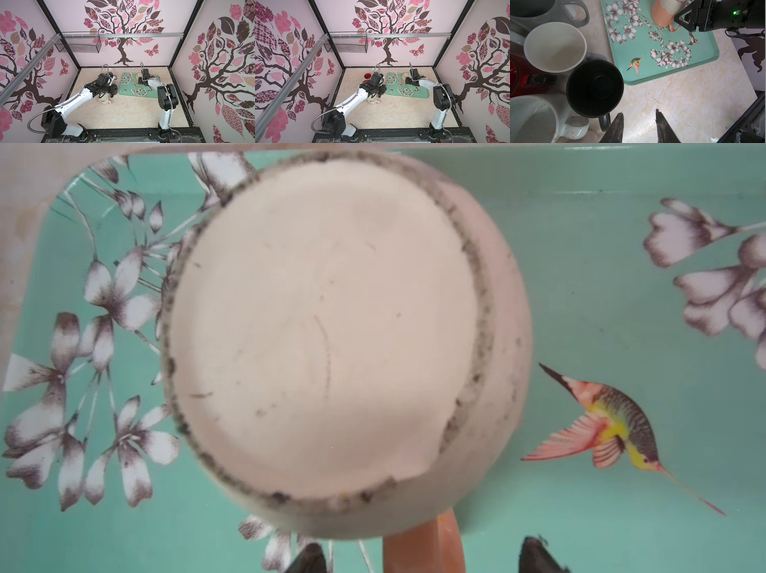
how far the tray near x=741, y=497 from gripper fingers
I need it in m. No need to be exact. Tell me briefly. Approximately 0.13 meters.
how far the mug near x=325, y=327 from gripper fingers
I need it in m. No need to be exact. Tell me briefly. Approximately 0.07 meters.
